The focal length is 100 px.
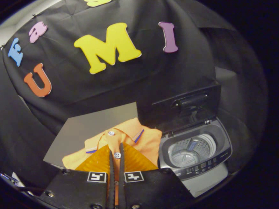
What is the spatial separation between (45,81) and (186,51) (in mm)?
1142

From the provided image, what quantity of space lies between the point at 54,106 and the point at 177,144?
3.216 ft

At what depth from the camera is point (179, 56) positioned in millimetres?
676

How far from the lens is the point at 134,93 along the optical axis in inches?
31.06

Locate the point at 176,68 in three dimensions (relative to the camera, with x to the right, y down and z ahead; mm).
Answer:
(312, -325, 738)

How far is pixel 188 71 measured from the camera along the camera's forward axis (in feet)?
2.510

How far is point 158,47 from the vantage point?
0.596 meters

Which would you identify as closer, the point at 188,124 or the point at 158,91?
the point at 188,124

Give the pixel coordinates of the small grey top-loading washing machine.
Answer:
[197,153]

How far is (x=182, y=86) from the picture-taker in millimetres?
852

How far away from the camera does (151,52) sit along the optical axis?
2.008 ft

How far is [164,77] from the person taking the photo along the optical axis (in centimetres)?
76.7

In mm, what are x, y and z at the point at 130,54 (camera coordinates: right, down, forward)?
(-42, -363, 579)

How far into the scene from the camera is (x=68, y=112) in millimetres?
742

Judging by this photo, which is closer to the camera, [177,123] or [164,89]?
[177,123]

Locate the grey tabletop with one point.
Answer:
[89, 124]

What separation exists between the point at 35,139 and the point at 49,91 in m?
0.596

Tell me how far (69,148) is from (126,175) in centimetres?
27.4
